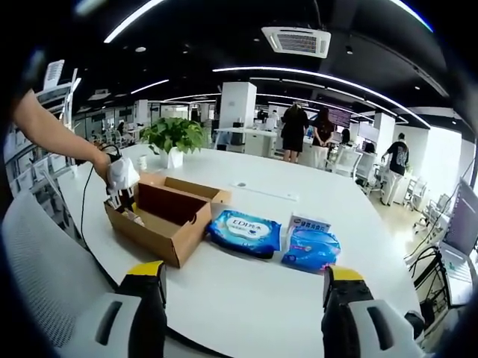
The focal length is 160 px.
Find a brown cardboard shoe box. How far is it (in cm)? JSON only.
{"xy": [173, 206], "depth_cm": 43.0}
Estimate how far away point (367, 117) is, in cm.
450.2
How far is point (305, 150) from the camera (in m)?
2.886
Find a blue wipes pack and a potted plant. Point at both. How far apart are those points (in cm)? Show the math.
Blue wipes pack: at (237, 231), depth ≈ 37.6 cm
Potted plant: at (172, 137), depth ≈ 74.1 cm
Gap across the image ≈ 53.5 cm
Depth gap = 74.1 - 37.6 = 36.5 cm
Distance = √(gap across the image² + depth gap²) = √(53.5² + 36.5²) = 64.8 cm
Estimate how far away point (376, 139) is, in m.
2.668
